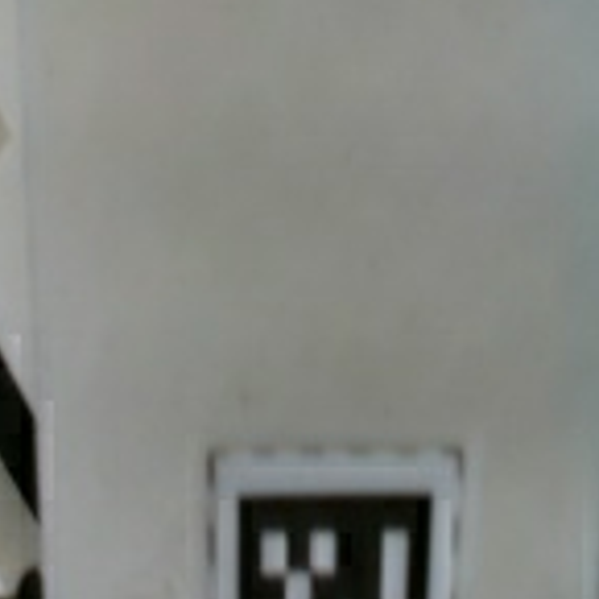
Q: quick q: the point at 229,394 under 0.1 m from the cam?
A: Yep.
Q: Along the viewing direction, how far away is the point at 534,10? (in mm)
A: 63 mm.
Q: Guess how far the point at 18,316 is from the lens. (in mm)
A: 101 mm.
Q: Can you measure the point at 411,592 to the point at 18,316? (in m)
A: 0.066 m.
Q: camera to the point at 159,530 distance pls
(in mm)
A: 67 mm.
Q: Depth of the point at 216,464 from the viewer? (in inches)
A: 2.6 in.
